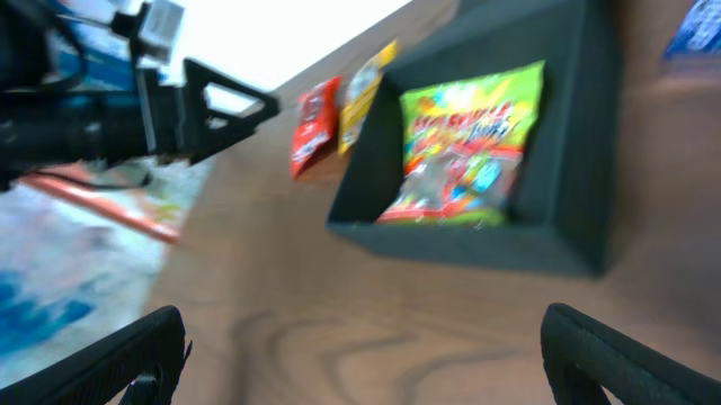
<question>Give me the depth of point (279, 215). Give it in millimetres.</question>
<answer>566mm.</answer>
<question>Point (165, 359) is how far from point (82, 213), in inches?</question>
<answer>36.2in.</answer>
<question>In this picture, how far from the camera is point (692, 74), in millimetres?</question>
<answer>243mm.</answer>
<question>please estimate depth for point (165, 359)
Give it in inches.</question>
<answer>3.5in.</answer>
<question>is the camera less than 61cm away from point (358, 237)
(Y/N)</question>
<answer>Y.</answer>
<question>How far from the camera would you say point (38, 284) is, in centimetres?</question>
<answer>75.2cm.</answer>
